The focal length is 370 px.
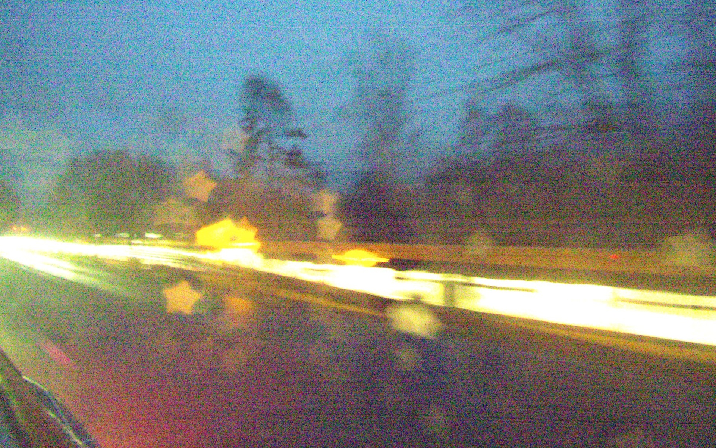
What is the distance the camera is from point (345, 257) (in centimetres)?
1490

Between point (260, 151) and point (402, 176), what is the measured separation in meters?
26.7

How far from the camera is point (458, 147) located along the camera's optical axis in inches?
1396

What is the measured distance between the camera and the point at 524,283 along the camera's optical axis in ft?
34.6

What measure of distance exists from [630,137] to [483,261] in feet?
37.9

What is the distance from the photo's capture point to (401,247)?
13190 mm

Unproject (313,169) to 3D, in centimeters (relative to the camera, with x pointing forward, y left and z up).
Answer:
(4056, 426, 561)

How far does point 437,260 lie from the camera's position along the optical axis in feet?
40.1

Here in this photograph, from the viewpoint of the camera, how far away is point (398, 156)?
33978 millimetres

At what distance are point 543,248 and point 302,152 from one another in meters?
34.5

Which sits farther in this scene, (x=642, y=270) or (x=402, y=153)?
(x=402, y=153)

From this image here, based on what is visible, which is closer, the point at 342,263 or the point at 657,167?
the point at 342,263

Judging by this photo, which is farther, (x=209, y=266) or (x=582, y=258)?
(x=209, y=266)

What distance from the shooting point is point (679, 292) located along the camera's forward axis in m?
8.27

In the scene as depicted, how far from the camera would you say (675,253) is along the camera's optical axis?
8.35m

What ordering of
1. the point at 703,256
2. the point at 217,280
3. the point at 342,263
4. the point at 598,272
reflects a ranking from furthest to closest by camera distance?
the point at 217,280 > the point at 342,263 > the point at 598,272 > the point at 703,256

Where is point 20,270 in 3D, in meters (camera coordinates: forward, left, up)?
(14.55, 12.98, -1.82)

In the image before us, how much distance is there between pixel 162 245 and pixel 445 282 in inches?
872

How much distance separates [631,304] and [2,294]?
1491 centimetres

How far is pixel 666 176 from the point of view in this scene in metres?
15.5

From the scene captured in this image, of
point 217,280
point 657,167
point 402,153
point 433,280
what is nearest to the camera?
point 433,280

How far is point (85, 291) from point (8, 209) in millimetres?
69947

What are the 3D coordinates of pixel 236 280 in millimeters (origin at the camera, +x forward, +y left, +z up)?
(20425, 6385, -3070)
